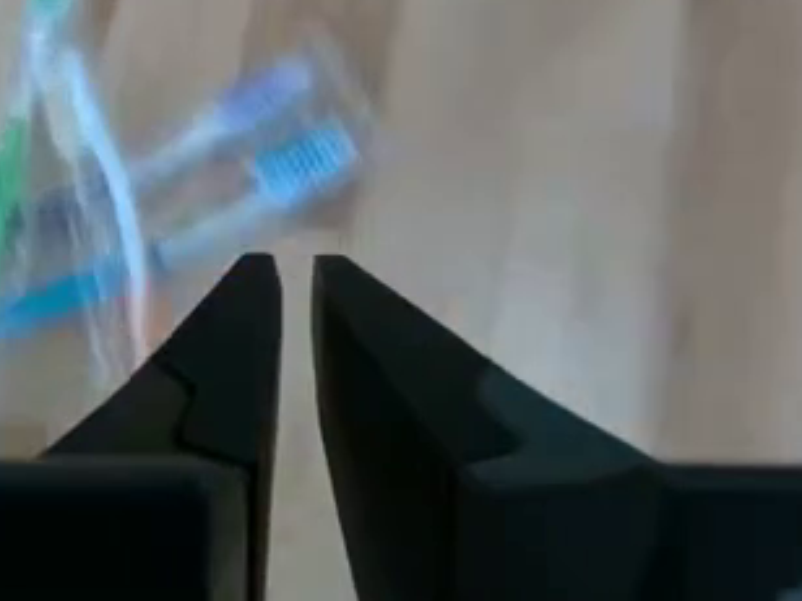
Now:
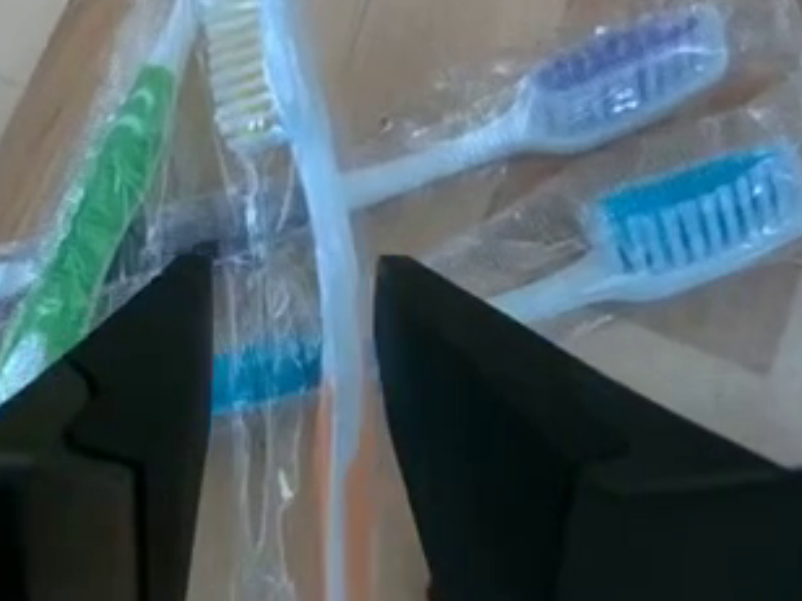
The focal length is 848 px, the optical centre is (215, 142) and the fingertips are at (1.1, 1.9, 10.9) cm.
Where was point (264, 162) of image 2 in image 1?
[83, 162]
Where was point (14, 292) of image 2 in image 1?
out of view
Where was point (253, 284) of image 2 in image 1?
[86, 232]
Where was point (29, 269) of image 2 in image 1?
out of view
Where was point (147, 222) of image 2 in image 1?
[20, 204]
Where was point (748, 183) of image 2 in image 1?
[317, 142]
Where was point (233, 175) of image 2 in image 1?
[66, 172]
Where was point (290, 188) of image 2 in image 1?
[98, 175]
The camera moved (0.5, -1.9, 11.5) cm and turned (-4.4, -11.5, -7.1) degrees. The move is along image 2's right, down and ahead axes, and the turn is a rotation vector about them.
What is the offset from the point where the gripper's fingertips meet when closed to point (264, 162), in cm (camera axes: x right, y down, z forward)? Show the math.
Match in image 1: (83, 162)
Lens distortion: small
Without the rotation = (83, 162) rotated by (4.4, 11.5, 7.1) degrees = (256, 91)
Disparity in y = 91 − 162 = -71 px
Pixels from centre = 91 − 142 = -51 px
Depth = (focal length × move down − pixels from centre × move ahead) ÷ disparity = (848 × (-1.9) − (-51) × 11.5) ÷ (-71) = (-1611.2 − (-586.5)) ÷ (-71) = -1024.7 ÷ (-71) = 14.4 cm
Right of the camera = (x − centre x) × depth ÷ focal length = (264 − 215) × 14.4 ÷ 848 = 0.8 cm
Down from the camera = (y − centre y) × depth ÷ focal length = (162 − 142) × 14.4 ÷ 848 = 0.3 cm
From the fingertips = (right, down, depth) − fingertips = (0.8, 0.3, 14.4) − (1.1, 1.9, 10.9) = (-0.3, -1.6, 3.5) cm
Between the fingers? no
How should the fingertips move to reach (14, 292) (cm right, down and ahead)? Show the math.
Match in image 1: out of view, so can't triangulate
Depth ≈ 14.5 cm
Right of the camera = (x − centre x) × depth ÷ focal length = (14 − 215) × 14.5 ÷ 848 = -3.4 cm
Down from the camera = (y − centre y) × depth ÷ focal length = (292 − 142) × 14.5 ÷ 848 = 2.6 cm
From the fingertips = (right, down, depth) − fingertips = (-3.4, 2.6, 14.5) − (1.1, 1.9, 10.9) = (-4.5, 0.7, 3.6) cm
Between the fingers? no
